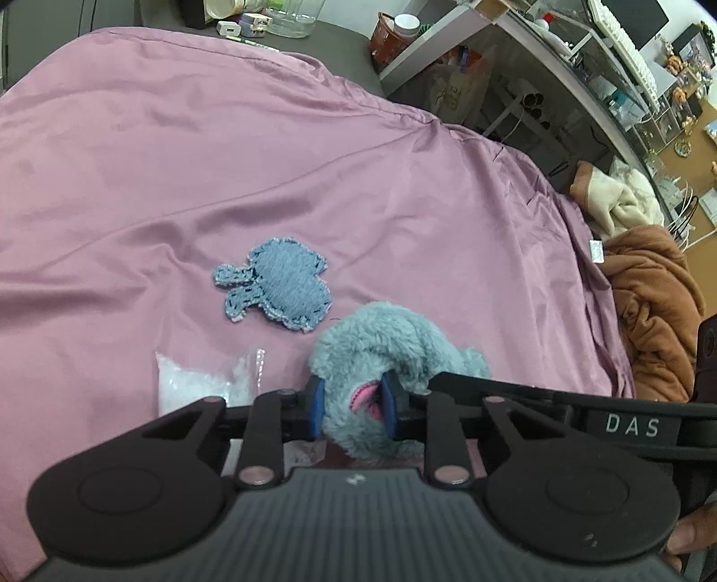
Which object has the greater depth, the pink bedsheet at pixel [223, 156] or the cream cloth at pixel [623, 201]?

cream cloth

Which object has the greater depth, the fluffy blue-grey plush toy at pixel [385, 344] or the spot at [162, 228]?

spot at [162, 228]

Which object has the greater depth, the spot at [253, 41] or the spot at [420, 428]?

spot at [253, 41]

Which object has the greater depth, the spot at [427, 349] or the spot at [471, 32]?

spot at [471, 32]

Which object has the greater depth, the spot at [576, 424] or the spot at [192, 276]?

spot at [192, 276]

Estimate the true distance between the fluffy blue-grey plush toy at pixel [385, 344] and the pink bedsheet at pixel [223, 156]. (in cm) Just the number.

18.9

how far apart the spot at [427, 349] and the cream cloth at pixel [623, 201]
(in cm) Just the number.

60.9

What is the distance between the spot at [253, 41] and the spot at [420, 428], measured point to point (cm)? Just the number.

62.7

